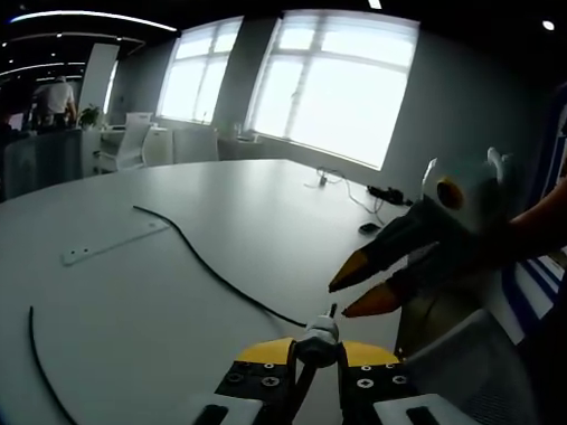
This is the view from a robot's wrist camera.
distance from camera to the spot at pixel (x=342, y=183)? Round it. Reply in plain English. 1.7 metres from the camera.
distance from camera to the spot at pixel (x=234, y=134)? Round it. Reply in plain English. 3.0 metres from the camera.
distance from camera to the spot at pixel (x=295, y=164)? Round it. Reply in plain English. 2.0 metres from the camera.
distance from camera to the spot at pixel (x=421, y=111)? Round it. Reply in plain English. 1.9 metres from the camera.
